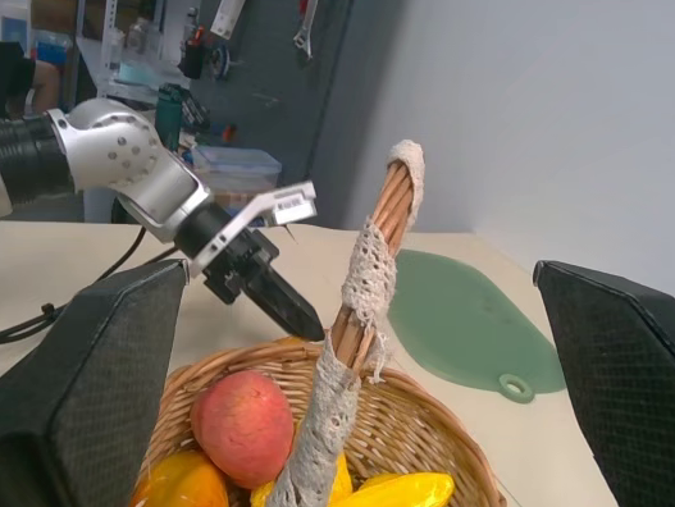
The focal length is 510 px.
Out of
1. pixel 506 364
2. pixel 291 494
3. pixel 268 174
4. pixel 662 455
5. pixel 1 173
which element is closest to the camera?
pixel 662 455

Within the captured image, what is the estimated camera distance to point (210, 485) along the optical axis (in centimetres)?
27.1

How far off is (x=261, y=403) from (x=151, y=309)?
222 millimetres

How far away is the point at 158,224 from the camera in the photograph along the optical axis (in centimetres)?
37.4

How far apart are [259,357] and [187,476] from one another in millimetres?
78

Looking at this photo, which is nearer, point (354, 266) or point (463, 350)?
point (354, 266)

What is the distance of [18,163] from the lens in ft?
0.985

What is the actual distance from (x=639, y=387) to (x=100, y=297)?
0.251 feet

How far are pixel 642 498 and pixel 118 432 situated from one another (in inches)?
2.82

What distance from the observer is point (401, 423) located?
327 millimetres

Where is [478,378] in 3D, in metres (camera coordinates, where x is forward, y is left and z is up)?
(0.533, -0.147, -0.130)

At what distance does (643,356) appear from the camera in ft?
0.227

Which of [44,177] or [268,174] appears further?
[268,174]

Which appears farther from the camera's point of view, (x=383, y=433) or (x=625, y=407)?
(x=383, y=433)

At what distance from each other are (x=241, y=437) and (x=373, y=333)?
16.3 cm

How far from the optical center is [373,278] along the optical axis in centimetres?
15.1

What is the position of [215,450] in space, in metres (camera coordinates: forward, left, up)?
(0.280, 0.067, -0.109)

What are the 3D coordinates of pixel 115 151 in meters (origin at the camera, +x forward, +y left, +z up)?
(0.334, 0.148, 0.068)

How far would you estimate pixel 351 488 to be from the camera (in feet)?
1.008

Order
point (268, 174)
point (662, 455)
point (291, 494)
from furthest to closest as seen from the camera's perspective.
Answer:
point (268, 174) → point (291, 494) → point (662, 455)

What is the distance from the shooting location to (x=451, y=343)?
0.583 metres

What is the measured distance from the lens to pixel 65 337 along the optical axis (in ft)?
0.213

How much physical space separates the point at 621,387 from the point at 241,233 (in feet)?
1.080
